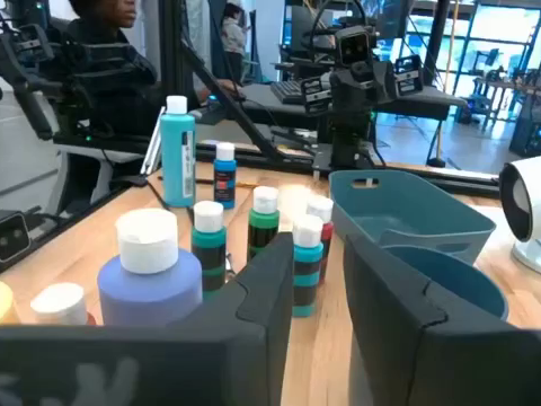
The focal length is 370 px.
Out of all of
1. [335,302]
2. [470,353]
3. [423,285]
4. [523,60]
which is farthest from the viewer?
[523,60]

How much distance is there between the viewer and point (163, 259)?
0.185m

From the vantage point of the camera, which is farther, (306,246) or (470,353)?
(306,246)

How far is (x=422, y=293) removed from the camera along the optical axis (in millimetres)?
68

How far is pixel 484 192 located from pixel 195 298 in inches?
27.24

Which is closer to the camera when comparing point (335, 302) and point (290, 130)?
point (335, 302)

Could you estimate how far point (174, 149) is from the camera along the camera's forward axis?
52.1 centimetres

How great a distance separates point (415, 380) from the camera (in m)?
0.060

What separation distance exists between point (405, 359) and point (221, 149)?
498 millimetres

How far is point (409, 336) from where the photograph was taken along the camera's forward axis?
2.41 inches

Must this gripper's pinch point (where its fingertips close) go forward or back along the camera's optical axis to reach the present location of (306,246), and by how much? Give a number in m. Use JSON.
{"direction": "forward", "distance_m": 0.220}

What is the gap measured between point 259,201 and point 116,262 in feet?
0.683

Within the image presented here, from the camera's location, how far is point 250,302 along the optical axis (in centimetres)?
6.6

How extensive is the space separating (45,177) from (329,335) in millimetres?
2883

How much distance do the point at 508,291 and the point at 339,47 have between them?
16.03 inches

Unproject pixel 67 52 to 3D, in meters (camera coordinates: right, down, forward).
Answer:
(-0.407, -0.302, 0.751)

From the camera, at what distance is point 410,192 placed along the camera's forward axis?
546 mm

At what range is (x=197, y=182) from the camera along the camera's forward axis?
0.671m

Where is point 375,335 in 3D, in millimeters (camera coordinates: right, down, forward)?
(23, 29, 78)

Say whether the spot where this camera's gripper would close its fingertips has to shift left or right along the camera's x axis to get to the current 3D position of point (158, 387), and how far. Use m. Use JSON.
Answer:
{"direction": "left", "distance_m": 0.027}

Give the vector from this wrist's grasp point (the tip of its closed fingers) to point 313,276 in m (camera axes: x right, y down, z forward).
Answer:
(0.025, 0.050, 0.233)

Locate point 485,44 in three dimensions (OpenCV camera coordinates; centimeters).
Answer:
(256.9, -189.3, 422.3)

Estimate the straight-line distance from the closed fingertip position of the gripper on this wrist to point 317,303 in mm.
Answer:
283

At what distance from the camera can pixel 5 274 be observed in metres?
0.390

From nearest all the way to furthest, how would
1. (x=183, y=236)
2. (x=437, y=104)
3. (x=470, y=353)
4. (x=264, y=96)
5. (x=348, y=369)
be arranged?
(x=470, y=353), (x=348, y=369), (x=183, y=236), (x=437, y=104), (x=264, y=96)

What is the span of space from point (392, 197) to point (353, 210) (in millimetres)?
67

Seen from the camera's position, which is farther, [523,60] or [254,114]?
[523,60]
